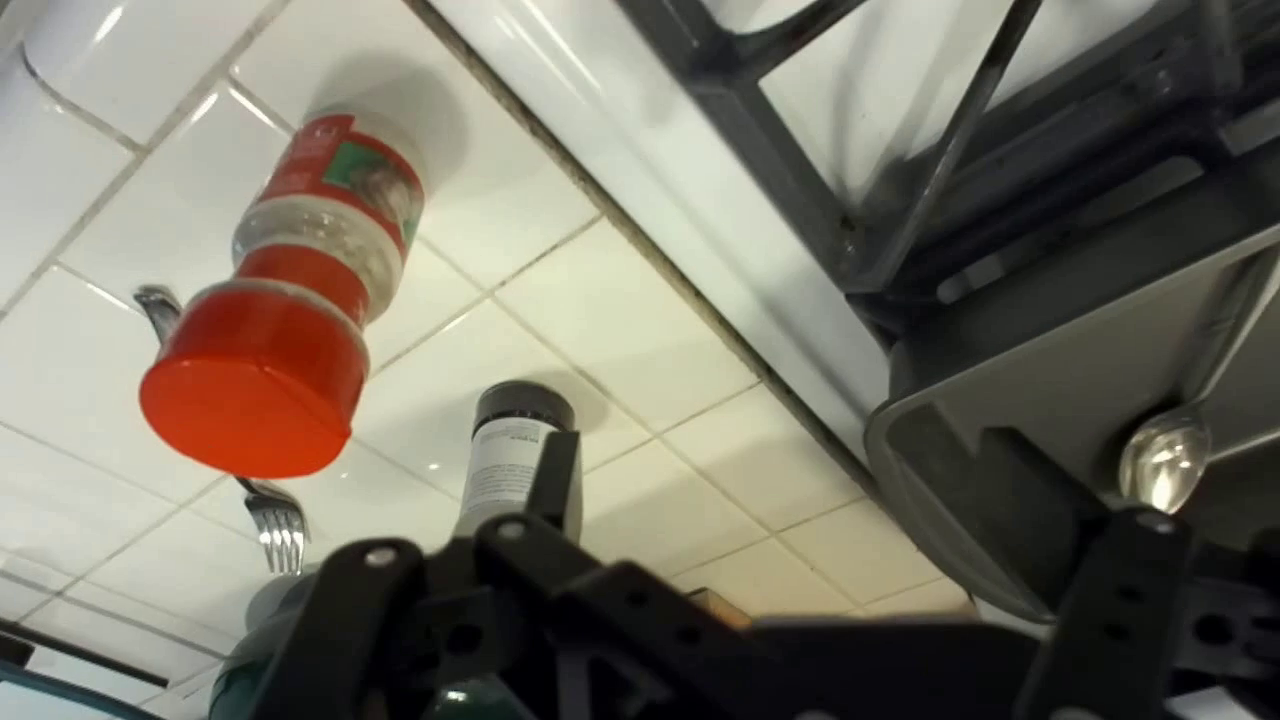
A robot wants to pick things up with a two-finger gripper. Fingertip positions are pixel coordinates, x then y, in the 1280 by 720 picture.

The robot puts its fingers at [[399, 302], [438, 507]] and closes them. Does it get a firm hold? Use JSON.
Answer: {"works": false, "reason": "slips"}

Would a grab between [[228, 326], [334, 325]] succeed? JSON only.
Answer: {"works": false, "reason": "too_narrow"}

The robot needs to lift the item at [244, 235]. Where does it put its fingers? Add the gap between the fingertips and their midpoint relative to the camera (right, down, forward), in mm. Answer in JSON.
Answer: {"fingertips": [[144, 277], [409, 384]], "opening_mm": 66, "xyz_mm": [-92, -8, 188]}

